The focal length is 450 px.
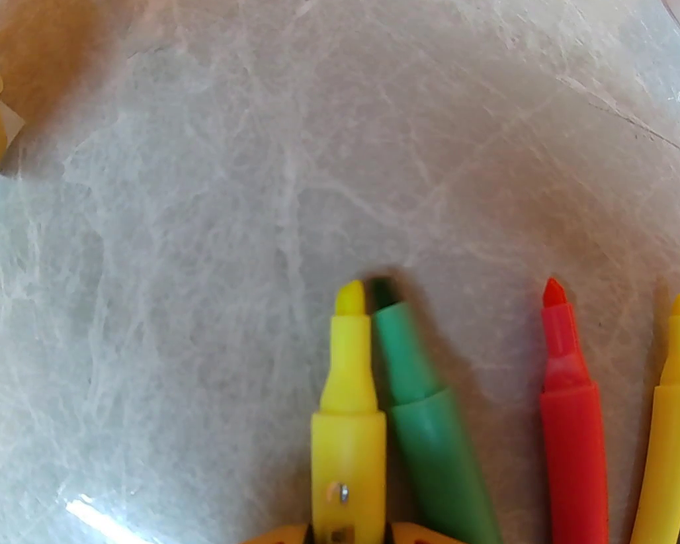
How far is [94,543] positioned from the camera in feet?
0.276

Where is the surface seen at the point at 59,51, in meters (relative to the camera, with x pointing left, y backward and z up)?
(0.097, -0.115, 0.080)

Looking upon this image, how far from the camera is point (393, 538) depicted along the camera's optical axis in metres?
0.075

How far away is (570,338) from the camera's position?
0.300 feet

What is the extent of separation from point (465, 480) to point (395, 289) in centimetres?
4.5

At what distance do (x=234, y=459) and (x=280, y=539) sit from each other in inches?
0.92

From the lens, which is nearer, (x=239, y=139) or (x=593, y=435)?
(x=593, y=435)

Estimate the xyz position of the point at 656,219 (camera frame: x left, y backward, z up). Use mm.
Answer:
(-98, -110, 19)

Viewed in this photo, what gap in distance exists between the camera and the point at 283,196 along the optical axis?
0.345 ft

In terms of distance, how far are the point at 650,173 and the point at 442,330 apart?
91mm

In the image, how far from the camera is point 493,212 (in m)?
0.107

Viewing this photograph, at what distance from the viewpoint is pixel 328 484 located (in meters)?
0.079

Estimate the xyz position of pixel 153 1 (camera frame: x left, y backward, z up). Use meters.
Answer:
(0.063, -0.120, 0.095)

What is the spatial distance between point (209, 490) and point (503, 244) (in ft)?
0.301

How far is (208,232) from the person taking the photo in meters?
0.103

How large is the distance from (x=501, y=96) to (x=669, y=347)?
0.087 meters

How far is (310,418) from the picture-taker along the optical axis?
0.094 meters

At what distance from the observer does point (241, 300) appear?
9.9cm

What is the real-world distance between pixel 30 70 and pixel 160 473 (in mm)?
141
